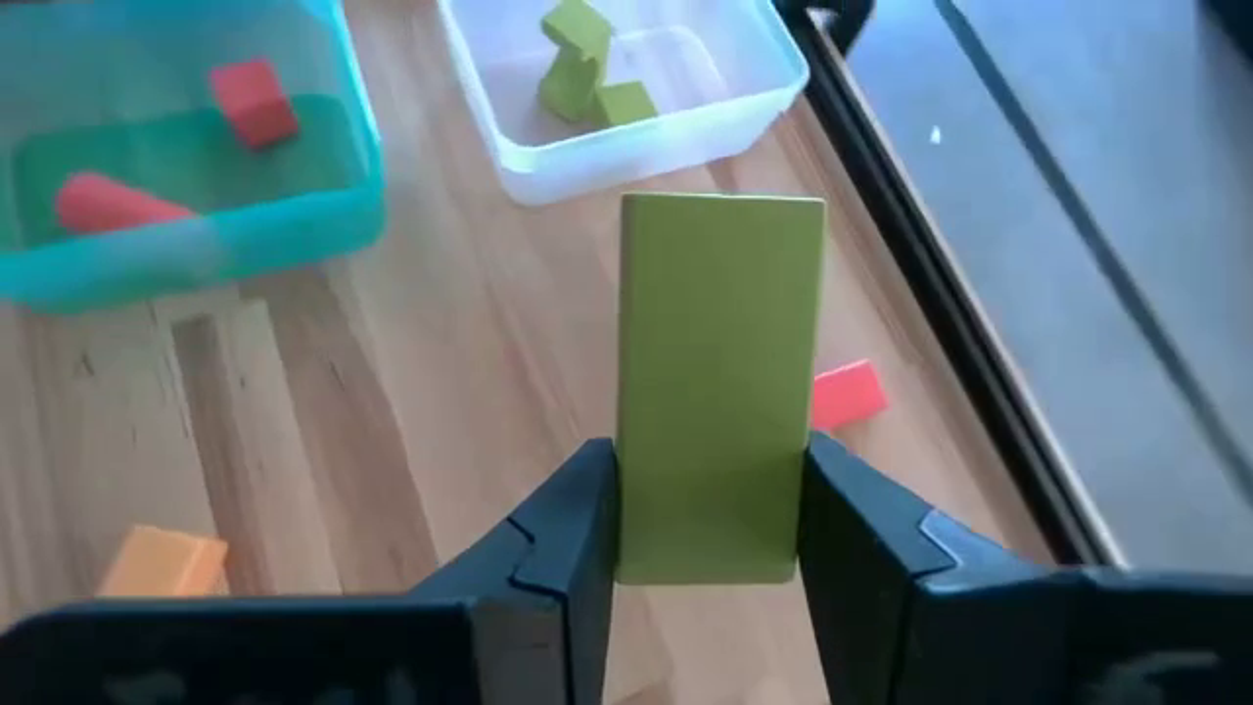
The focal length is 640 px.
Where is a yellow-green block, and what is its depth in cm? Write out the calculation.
Pixel: (719, 251)
Opposite edges: (712, 583), (724, 197)
Span in pixels = sqrt((724 - 712)**2 + (583 - 197)**2) = 386 px
Real span ~ 5.8 cm
Depth = focal length * real span / span in pixels = 640 * 5.8 / 386 = 9.6 cm
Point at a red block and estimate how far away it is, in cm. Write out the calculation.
Pixel: (255, 104)
Opposite edges: (225, 116), (281, 88)
Span in pixels = sqrt((281 - 225)**2 + (116 - 88)**2) = 63 px
Real span ~ 3.2 cm
Depth = focal length * real span / span in pixels = 640 * 3.2 / 63 = 32.5 cm
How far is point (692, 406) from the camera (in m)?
0.094
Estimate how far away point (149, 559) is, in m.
0.257
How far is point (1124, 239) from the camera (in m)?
1.647
